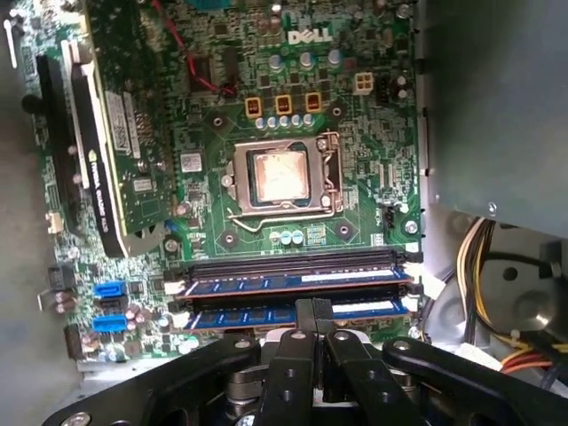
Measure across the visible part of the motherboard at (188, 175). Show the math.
Physical size ≈ 24.3 cm
Edge pixels: (43, 181), (417, 167)
Apparent size = sqrt((417 - 43)^2 + (181 - 167)^2) = 374 px
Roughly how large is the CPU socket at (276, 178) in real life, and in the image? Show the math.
Physical size ≈ 7.4 cm
Edge pixels: (223, 184), (339, 173)
Apparent size = sqrt((339 - 223)^2 + (184 - 173)^2) = 117 px
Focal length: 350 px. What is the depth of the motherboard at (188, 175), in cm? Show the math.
Depth = focal length * physical size / apparent size = 350 * 24.3 / 374 = 22.7 cm
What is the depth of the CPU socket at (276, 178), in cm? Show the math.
Depth = focal length * physical size / apparent size = 350 * 7.4 / 117 = 22.1 cm
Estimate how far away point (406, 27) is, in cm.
20.9
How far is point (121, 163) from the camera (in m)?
0.159
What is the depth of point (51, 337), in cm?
22.7
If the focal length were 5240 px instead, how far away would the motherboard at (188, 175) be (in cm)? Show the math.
Depth = focal length * physical size / apparent size = 5240 * 24.3 / 374 = 340.5 cm
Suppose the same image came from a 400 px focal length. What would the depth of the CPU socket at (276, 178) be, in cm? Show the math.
Depth = focal length * physical size / apparent size = 400 * 7.4 / 117 = 25.3 cm
